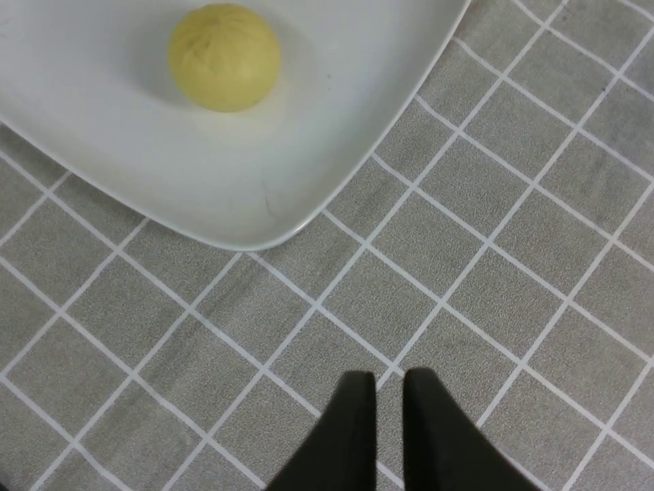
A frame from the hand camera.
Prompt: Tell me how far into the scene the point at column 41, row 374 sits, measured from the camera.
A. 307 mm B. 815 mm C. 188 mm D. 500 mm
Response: A. 307 mm

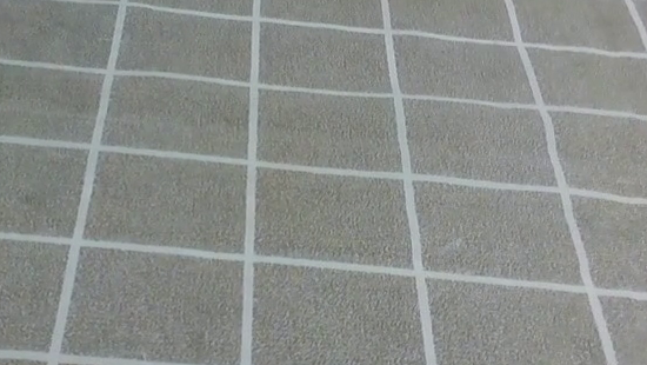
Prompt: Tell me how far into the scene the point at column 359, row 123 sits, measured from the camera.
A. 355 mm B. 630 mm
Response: A. 355 mm

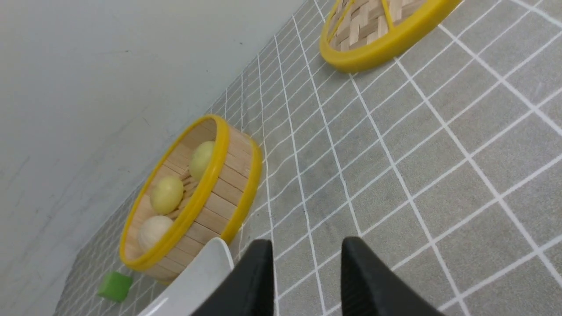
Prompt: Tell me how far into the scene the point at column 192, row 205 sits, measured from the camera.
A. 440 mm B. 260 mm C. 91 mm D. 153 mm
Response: A. 440 mm

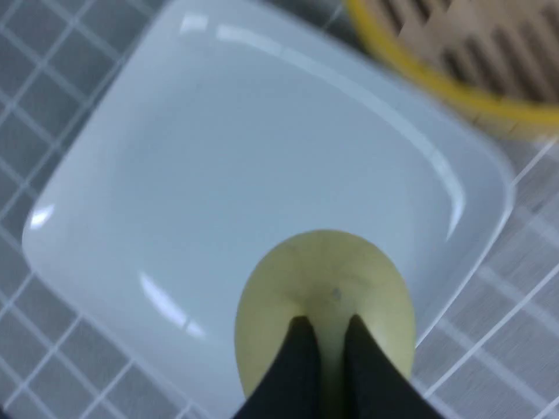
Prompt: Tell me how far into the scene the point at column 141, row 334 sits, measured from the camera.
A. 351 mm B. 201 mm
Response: A. 351 mm

